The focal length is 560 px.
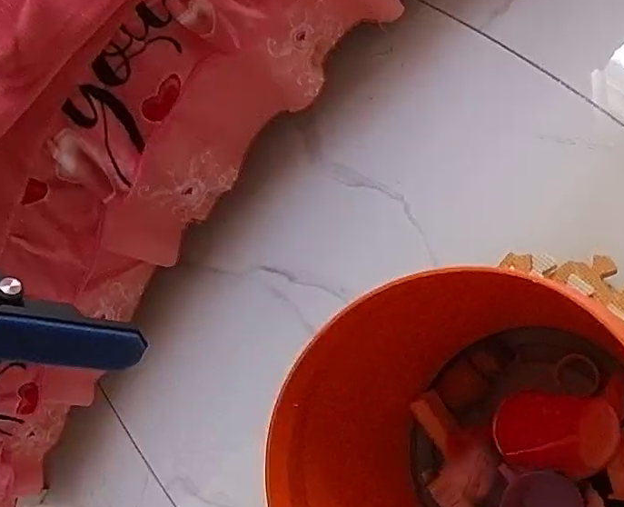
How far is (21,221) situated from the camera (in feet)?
1.636

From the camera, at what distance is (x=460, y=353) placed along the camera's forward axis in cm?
44.3

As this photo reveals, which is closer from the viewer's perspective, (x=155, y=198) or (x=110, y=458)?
(x=155, y=198)

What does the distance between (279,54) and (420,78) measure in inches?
6.88

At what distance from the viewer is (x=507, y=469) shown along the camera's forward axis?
395mm

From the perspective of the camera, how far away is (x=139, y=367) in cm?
74.6

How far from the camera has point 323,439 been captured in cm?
30.9

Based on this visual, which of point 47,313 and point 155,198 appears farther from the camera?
point 155,198

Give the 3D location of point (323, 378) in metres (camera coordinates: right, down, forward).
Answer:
(0.006, 0.064, 0.289)

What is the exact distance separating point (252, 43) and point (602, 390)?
43.9 centimetres

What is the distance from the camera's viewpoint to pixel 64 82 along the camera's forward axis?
0.441 meters

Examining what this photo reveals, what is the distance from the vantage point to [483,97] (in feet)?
1.958

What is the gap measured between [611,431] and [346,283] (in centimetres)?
32.8

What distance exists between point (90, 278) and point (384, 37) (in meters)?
0.441

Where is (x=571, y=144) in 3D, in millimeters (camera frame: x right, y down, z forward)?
(254, -122, 535)

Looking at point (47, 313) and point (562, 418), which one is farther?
point (562, 418)

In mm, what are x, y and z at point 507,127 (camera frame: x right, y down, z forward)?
(197, -140, 573)

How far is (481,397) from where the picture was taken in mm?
433

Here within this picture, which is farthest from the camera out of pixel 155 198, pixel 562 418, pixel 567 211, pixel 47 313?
pixel 155 198

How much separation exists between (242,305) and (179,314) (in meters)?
0.103

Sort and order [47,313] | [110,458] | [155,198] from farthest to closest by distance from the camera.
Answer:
[110,458] → [155,198] → [47,313]

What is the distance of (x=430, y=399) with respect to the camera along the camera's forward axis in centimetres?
43.5

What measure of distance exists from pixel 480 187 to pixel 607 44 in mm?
224
